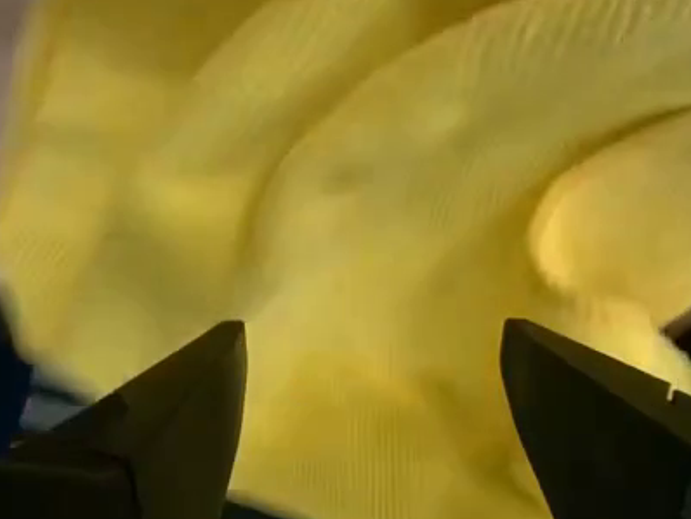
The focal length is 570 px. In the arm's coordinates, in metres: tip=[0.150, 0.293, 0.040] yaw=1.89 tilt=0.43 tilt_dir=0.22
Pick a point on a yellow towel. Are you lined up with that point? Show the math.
Yellow towel: pixel (459, 195)
Going straight down, the gripper lands at: (381, 202)
Offset right in the image ~ 0.019 m
Offset up in the image ~ 0.000 m
Image right, in the arm's axes = (cos(yaw), sin(yaw)) = (cos(1.89), sin(1.89)) = (-0.314, 0.949)
Image up, in the arm's axes = (-sin(yaw), cos(yaw)) = (-0.949, -0.314)
Move = offset right * image right + offset up * image up = 0.019 * (-0.314, 0.949) + 0.000 * (-0.949, -0.314) = (-0.006, 0.018) m
Goal = tip + move = (0.150, 0.293) + (-0.006, 0.018) = (0.144, 0.311) m
Distance to move = sqrt((-0.006)**2 + 0.018**2) = 0.019 m
Lined up (within 0.02 m)? 0.019 < 0.02, so yes
